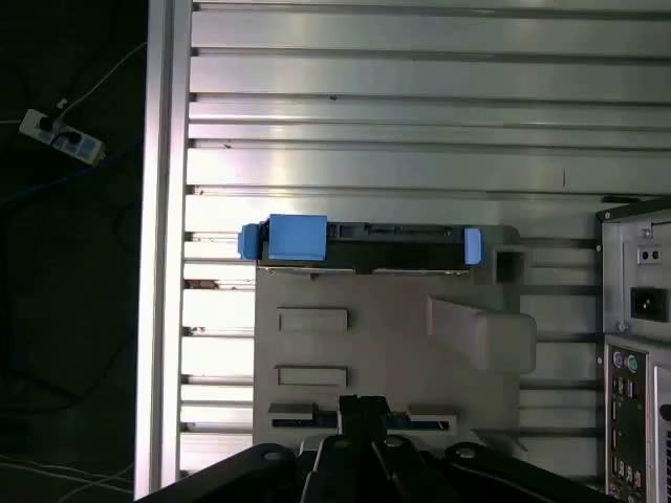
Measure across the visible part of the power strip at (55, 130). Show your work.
Real span ≈ 24.5 cm
Opposite edges: (24, 116), (105, 154)
Span in the image = √((105 - 24)² + (154 - 116)²) = 89 px
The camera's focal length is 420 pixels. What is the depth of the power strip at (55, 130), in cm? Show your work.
Depth = focal length × real span / span in the image = 420 × 24.5 / 89 = 115.6 cm
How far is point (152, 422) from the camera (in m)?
0.345
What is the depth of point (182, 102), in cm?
35.4
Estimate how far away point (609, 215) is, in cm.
33.3
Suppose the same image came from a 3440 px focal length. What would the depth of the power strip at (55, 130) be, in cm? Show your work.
Depth = focal length × real span / span in the image = 3440 × 24.5 / 89 = 947.0 cm
